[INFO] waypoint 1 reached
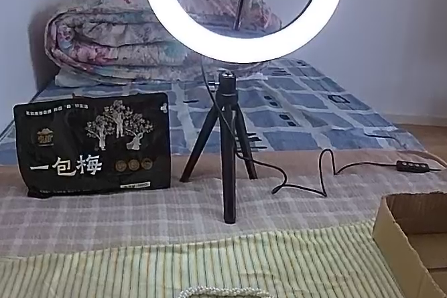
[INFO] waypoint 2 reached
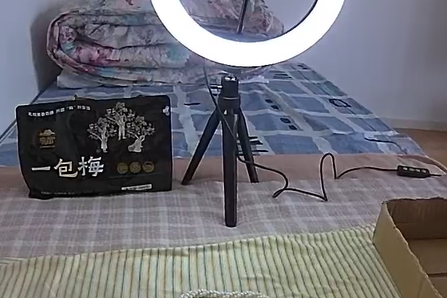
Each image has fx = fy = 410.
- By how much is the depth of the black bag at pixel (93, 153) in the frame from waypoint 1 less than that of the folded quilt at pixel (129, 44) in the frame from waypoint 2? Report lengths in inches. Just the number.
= 23.0
